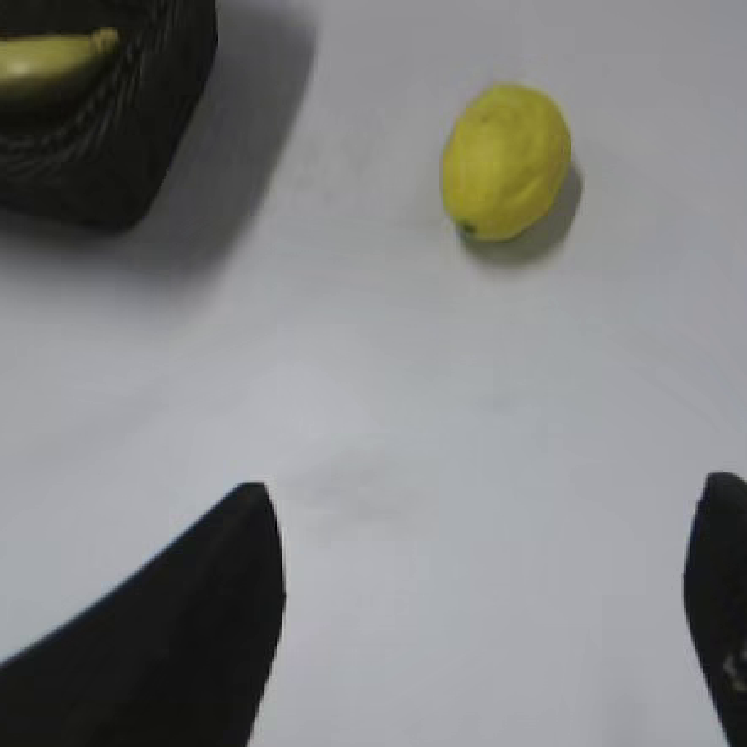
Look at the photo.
How far is the banana in front of your fingers, counting only the direction they point?
Around 35.2 centimeters

Is the basket at <90, 164> right of the gripper or left of it?
Left

What vertical correction in the tool frame aligns the tool tip with the banana?
Up: 3.7 centimeters

Relative to the hand, does the banana fall on the left or right?
Left

How far forward along the tool axis does the basket at <90, 164> sit relative to the gripper's fingertips?
Around 26.0 centimeters

